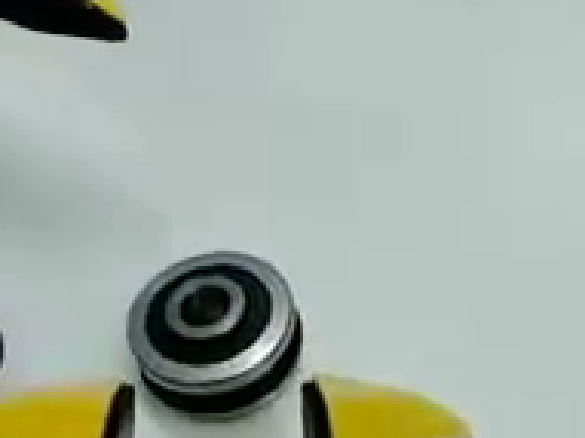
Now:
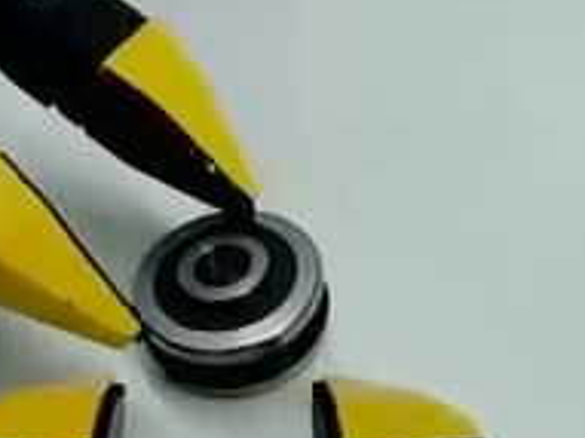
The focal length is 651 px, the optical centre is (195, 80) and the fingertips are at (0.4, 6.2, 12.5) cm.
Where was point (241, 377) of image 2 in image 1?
[225, 405]
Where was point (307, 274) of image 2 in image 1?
[281, 310]
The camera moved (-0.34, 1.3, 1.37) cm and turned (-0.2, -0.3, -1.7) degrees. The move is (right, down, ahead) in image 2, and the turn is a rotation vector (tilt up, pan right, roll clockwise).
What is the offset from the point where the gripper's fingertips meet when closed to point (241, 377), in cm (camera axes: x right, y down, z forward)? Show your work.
Match in image 1: (225, 405)
Lens distortion: too large to triangulate
Estimated depth ≈ 12.3 cm
Right of the camera ≈ 1.0 cm
Down from the camera ≈ 6.1 cm
From the fingertips = (right, down, depth) - fingertips = (1.0, 6.1, 12.3) - (0.4, 6.2, 12.5) = (0.6, -0.1, -0.2) cm
Would the fingertips close on that exact spot? yes
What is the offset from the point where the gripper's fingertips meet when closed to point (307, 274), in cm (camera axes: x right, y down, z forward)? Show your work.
Match in image 1: (281, 310)
Lens distortion: too large to triangulate
Estimated depth ≈ 13.1 cm
Right of the camera ≈ 2.4 cm
Down from the camera ≈ 4.1 cm
From the fingertips = (right, down, depth) - fingertips = (2.4, 4.1, 13.1) - (0.4, 6.2, 12.5) = (2.0, -2.1, 0.6) cm
Would the fingertips close on that exact spot? no
